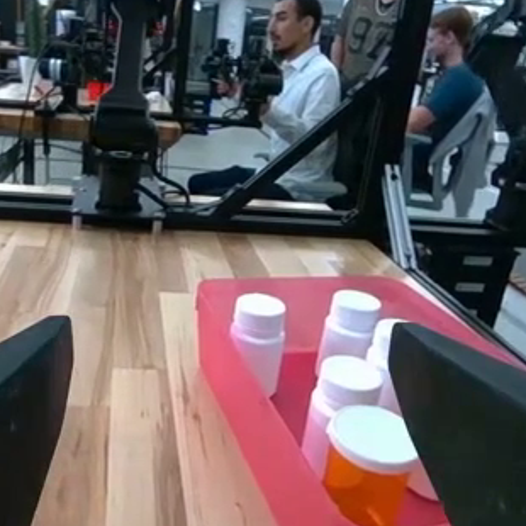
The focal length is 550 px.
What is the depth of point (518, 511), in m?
0.073
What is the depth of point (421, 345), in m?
0.095
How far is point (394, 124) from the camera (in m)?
0.748
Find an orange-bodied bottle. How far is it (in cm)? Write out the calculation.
Pixel: (374, 453)
Opposite edges: (329, 454), (408, 479)
Size in the image = √((408 − 329)² + (479 − 454)²) = 83 px
Real size ≈ 3.9 cm
Distance = focal length × real size / size in the image = 550 × 3.9 / 83 = 25.8 cm
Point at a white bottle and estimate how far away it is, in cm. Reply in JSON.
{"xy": [350, 382], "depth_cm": 31.8}
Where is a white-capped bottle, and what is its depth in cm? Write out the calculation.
Pixel: (353, 306)
Opposite edges: (325, 328), (370, 342)
Size in the image = √((370 − 325)² + (342 − 328)²) = 47 px
Real size ≈ 3.3 cm
Distance = focal length × real size / size in the image = 550 × 3.3 / 47 = 38.6 cm
